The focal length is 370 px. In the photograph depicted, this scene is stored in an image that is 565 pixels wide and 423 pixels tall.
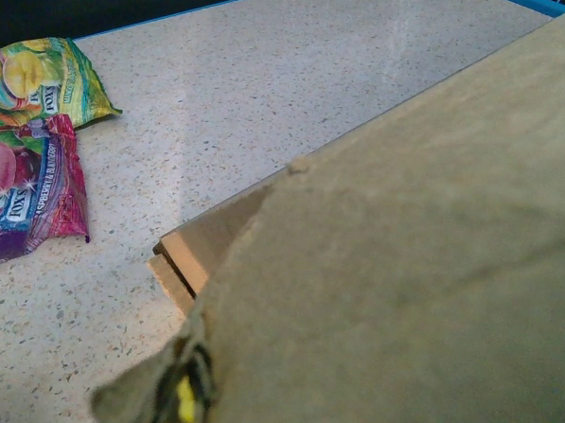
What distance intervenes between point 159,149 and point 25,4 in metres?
0.281

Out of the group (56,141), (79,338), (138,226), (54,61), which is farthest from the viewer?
(54,61)

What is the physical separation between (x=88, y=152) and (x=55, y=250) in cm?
9.8

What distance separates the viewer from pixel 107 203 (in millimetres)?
269

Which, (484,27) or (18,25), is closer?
(18,25)

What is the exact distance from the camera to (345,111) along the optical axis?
349mm

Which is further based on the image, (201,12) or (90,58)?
(201,12)

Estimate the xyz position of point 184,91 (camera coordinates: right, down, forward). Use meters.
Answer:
(-0.098, -0.119, 0.365)

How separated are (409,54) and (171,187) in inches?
12.37

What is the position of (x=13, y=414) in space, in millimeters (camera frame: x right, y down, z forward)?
(-134, 101, 179)

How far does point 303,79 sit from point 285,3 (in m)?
0.199

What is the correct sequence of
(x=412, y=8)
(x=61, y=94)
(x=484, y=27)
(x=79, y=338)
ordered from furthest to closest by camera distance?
1. (x=412, y=8)
2. (x=484, y=27)
3. (x=61, y=94)
4. (x=79, y=338)

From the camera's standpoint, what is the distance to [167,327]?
0.686ft

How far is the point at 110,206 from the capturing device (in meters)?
0.267

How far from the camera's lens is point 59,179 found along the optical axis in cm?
24.5

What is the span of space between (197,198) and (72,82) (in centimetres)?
16.3

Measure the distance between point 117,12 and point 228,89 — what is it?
0.754 ft

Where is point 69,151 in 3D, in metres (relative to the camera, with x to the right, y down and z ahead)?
(-0.166, -0.046, 0.282)

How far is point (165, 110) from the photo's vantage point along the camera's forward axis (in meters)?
0.344

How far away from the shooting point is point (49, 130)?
28.9 centimetres

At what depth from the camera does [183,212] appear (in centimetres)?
26.5

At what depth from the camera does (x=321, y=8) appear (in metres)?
0.500

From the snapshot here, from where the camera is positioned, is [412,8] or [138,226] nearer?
[138,226]
